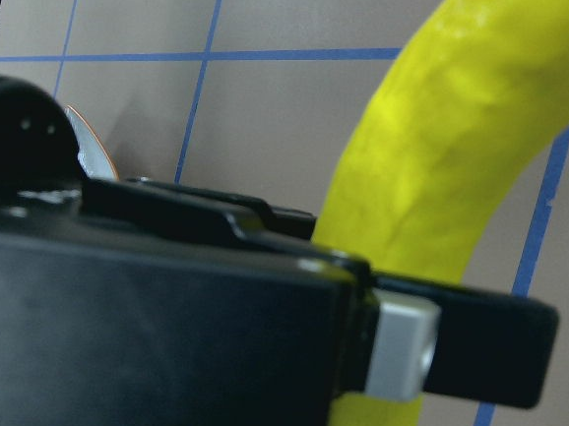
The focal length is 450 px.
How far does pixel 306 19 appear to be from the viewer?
460 mm

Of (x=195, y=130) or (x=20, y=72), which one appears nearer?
(x=195, y=130)

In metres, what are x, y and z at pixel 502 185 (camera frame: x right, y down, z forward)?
(0.050, -0.006, 0.103)

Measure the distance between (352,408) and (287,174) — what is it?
36.4 centimetres

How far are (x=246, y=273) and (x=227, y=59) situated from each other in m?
0.51

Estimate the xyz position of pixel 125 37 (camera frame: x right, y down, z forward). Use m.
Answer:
(-0.237, -0.262, 0.685)

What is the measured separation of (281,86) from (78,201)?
0.38 m

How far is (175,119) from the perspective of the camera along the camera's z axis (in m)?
0.58

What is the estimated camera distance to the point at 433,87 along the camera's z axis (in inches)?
3.84

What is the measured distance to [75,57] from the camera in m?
0.78

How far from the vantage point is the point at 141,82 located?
644 mm

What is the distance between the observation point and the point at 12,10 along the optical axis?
1.01 m

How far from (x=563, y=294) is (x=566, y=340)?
2.9cm

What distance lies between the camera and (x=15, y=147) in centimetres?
11.6

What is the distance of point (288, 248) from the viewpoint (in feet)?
0.27

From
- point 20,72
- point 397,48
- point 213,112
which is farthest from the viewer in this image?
point 20,72

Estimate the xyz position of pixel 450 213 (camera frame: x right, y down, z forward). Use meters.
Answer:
(0.037, 0.000, 0.099)

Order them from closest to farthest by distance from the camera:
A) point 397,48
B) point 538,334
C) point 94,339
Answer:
point 94,339
point 538,334
point 397,48

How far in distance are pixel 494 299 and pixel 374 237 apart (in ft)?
0.10

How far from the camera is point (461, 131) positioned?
9.6 centimetres

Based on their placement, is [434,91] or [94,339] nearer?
[94,339]

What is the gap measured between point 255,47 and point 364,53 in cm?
14.4

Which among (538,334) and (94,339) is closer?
(94,339)
